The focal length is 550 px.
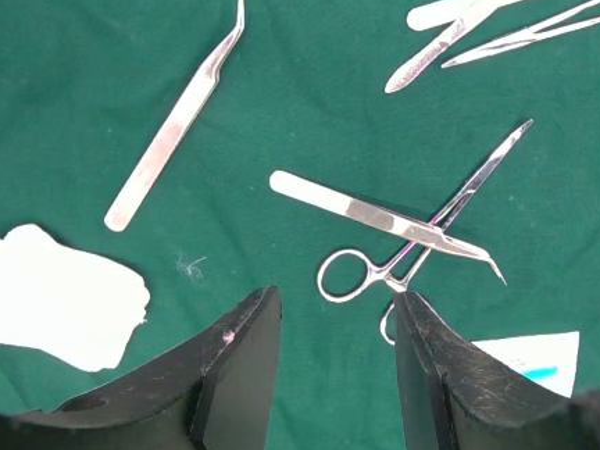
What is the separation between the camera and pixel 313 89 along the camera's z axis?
23.5cm

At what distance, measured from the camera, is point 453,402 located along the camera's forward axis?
0.071 meters

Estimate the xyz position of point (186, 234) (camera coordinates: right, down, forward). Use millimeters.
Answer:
(-51, 4, 252)

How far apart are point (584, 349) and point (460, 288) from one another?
0.270 feet

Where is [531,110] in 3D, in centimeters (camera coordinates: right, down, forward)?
(10.5, -5.2, 23.9)

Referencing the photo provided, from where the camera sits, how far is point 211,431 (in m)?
0.083

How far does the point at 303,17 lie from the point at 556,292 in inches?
7.12

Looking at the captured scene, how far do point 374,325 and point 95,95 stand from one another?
0.163 meters

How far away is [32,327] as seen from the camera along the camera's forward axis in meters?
0.257

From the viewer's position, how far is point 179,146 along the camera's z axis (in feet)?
0.790

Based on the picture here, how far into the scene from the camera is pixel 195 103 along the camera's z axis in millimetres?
235

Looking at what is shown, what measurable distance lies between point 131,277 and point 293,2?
14.0cm

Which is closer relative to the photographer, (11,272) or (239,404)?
(239,404)

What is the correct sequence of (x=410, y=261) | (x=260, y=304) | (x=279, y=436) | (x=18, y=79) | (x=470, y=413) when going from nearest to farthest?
(x=470, y=413) < (x=260, y=304) < (x=18, y=79) < (x=410, y=261) < (x=279, y=436)

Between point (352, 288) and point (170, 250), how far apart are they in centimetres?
8.6

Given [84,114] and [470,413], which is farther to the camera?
[84,114]

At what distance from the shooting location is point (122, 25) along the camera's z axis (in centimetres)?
22.6

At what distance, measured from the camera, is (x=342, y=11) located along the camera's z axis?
0.742ft

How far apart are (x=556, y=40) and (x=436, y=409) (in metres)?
0.214

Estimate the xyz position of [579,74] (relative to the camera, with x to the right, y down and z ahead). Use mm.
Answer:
(126, -68, 235)

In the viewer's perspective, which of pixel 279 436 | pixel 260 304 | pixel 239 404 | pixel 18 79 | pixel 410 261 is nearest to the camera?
pixel 239 404

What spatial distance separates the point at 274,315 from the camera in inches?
5.57

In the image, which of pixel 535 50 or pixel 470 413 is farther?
pixel 535 50
